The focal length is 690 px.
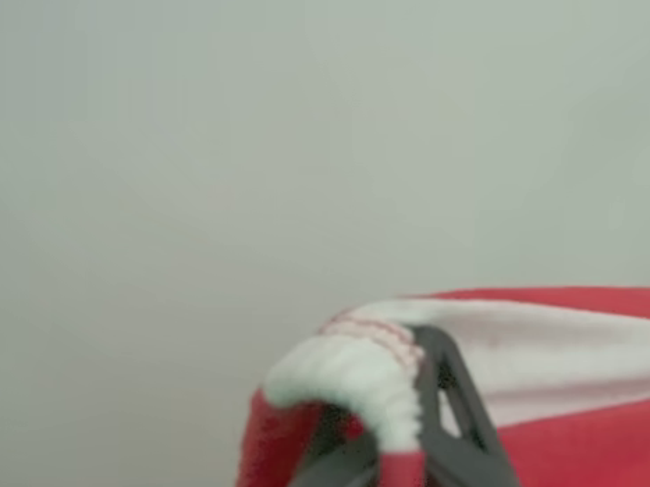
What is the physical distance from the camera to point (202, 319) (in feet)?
1.260

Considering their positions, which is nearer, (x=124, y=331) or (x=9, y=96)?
(x=9, y=96)

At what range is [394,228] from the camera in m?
0.435

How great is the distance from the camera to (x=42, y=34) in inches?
10.67

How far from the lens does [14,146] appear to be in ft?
0.936

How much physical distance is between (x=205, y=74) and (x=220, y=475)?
268 millimetres

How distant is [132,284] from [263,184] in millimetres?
82

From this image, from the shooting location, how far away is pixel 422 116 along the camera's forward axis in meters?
0.398

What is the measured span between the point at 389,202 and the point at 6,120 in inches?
8.57

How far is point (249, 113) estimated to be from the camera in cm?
33.6

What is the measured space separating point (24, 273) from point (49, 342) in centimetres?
4.1

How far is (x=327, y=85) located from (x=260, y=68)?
0.129 ft

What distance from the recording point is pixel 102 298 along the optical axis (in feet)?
1.125

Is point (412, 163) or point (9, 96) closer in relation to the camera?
point (9, 96)

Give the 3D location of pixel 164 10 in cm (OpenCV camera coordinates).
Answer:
(-6.6, -9.7, 29.0)

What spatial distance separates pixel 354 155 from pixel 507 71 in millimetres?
117

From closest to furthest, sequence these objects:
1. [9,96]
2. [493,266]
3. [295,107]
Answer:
[9,96] → [295,107] → [493,266]

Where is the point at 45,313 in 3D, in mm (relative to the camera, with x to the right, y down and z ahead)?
(-130, 33, 329)

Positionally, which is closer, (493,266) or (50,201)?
(50,201)

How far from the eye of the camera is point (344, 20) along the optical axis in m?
0.338

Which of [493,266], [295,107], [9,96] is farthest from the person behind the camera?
[493,266]

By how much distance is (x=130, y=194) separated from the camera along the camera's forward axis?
12.73 inches

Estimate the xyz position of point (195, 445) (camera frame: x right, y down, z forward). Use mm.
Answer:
(-79, 125, 429)
